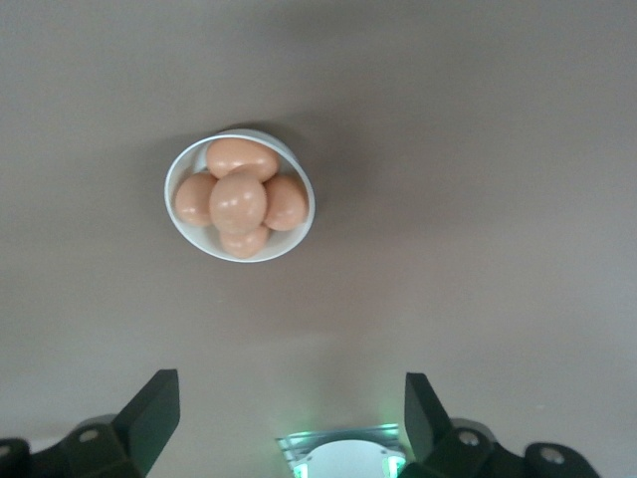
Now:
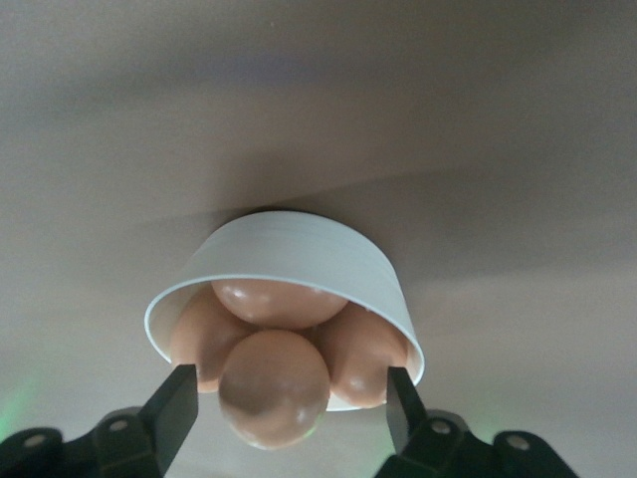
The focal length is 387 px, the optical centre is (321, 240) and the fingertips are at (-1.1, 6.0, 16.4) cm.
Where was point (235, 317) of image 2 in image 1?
[213, 177]
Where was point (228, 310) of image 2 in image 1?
[209, 174]
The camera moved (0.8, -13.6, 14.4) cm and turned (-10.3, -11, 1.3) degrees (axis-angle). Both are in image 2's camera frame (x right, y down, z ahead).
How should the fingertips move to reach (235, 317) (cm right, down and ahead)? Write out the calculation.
Same point in image 1: (213, 177)
Lens distortion: small
Corrected for the turn = (213, 177) rotated by (10.3, 11, -1.3) degrees = (285, 108)
Disparity in y = 108 − 317 = -209 px
Pixels from centre = 108 − 240 = -132 px
Depth = (focal length × move down − pixels from centre × move ahead) ÷ disparity = (387 × (-13.6) − (-132) × 14.4) ÷ (-209) = (-5263.2 − (-1900.8)) ÷ (-209) = -3362.4 ÷ (-209) = 16.1 cm
Right of the camera = (x − centre x) × depth ÷ focal length = (235 − 321) × 16.1 ÷ 387 = -3.6 cm
Down from the camera = (y − centre y) × depth ÷ focal length = (317 − 240) × 16.1 ÷ 387 = 3.2 cm
From the fingertips = (right, down, depth) − fingertips = (-3.6, 3.2, 16.1) − (-1.1, 6.0, 16.4) = (-2.5, -2.8, -0.3) cm
Between the fingers? no
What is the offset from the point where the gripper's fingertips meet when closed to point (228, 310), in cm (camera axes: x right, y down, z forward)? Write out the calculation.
Same point in image 1: (209, 174)
Lens distortion: small
Corrected for the turn = (209, 174) rotated by (10.3, 11, -1.3) degrees = (281, 105)
Disparity in y = 105 − 310 = -205 px
Pixels from centre = 105 − 240 = -135 px
Depth = (focal length × move down − pixels from centre × move ahead) ÷ disparity = (387 × (-13.6) − (-135) × 14.4) ÷ (-205) = (-5263.2 − (-1944)) ÷ (-205) = -3319.2 ÷ (-205) = 16.2 cm
Right of the camera = (x − centre x) × depth ÷ focal length = (228 − 321) × 16.2 ÷ 387 = -3.9 cm
Down from the camera = (y − centre y) × depth ÷ focal length = (310 − 240) × 16.2 ÷ 387 = 2.9 cm
From the fingertips = (right, down, depth) − fingertips = (-3.9, 2.9, 16.2) − (-1.1, 6.0, 16.4) = (-2.8, -3.1, -0.2) cm
Between the fingers? no
